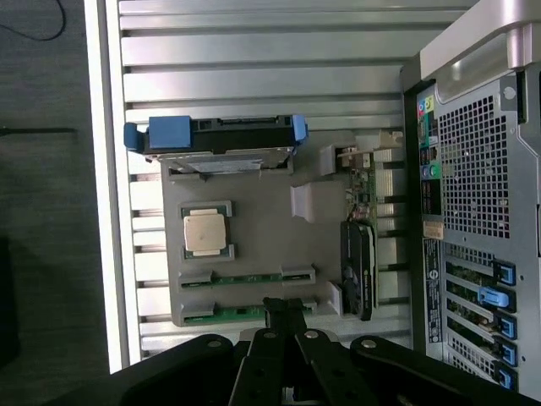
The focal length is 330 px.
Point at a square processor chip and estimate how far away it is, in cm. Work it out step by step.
Pixel: (205, 233)
Edge pixels: (184, 232), (226, 232)
Size in pixels = 226 - 184 = 42 px
True size: about 4.4 cm
Distance = focal length * true size / size in pixels = 330 * 4.4 / 42 = 34.6 cm
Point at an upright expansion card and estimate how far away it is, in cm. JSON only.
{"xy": [358, 262], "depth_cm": 31.0}
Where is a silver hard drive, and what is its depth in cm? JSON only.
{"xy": [221, 143], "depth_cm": 22.0}
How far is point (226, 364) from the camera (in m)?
0.097
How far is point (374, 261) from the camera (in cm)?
30.4
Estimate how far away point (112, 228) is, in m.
0.370
